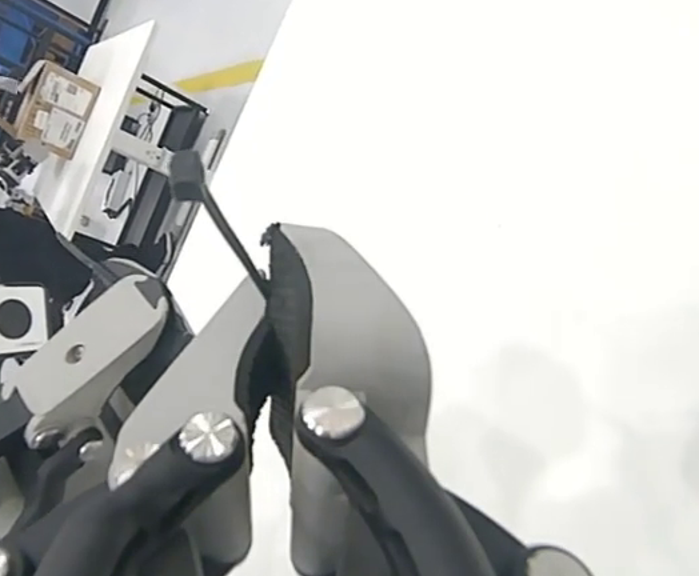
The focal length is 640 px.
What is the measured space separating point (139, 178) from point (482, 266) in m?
2.58

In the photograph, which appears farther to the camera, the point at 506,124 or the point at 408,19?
the point at 408,19

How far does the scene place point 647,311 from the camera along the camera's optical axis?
0.804 ft

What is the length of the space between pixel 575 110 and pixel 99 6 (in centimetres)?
485.3

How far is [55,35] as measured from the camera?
3.79m

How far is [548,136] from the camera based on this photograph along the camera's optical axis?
1.006 ft

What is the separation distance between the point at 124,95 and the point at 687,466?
4.713 ft

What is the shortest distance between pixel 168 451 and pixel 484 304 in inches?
9.38

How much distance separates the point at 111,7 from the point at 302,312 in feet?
16.68

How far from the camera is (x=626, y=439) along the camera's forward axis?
0.23m

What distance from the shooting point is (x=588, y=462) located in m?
0.24

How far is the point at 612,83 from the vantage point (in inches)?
11.40

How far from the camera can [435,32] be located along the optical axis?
40.4 centimetres

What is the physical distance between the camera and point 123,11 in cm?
418.7

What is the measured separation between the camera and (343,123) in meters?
0.45

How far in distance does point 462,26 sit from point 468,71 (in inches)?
1.61

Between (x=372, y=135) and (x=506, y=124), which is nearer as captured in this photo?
(x=506, y=124)

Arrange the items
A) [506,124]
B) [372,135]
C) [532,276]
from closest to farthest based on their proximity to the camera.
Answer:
1. [532,276]
2. [506,124]
3. [372,135]

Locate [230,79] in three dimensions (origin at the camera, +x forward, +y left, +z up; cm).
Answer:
(240.6, 48.3, 87.2)

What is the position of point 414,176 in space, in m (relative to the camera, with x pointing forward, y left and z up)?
(0.372, -0.039, 0.070)

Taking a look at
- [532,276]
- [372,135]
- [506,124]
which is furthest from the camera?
[372,135]

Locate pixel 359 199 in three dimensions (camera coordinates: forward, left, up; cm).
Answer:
(40.7, -0.7, 6.2)
